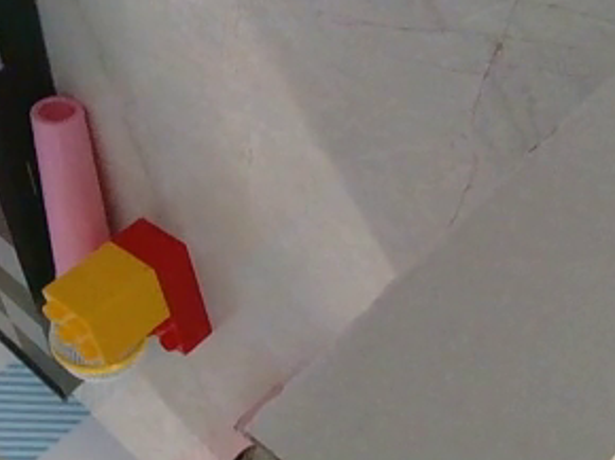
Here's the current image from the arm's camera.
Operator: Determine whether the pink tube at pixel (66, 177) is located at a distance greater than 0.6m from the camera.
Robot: no
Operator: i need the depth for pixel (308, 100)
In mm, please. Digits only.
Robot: 259
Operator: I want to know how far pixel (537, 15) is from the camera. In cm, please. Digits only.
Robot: 18.3
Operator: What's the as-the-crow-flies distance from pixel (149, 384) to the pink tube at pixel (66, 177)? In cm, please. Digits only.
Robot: 22.9
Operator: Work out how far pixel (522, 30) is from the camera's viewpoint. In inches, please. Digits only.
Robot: 7.4
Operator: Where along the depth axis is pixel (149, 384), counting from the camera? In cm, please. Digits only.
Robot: 57.1
